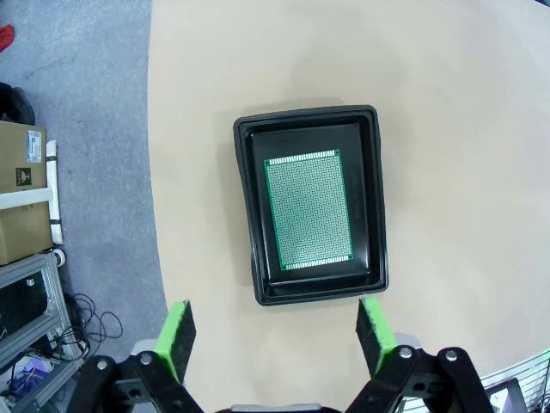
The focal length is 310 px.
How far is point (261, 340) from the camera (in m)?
0.348
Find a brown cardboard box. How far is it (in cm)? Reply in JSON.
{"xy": [26, 234], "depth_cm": 101.1}
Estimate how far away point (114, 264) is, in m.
1.239
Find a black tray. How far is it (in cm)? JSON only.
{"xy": [345, 128], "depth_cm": 30.8}
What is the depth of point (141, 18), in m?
1.089
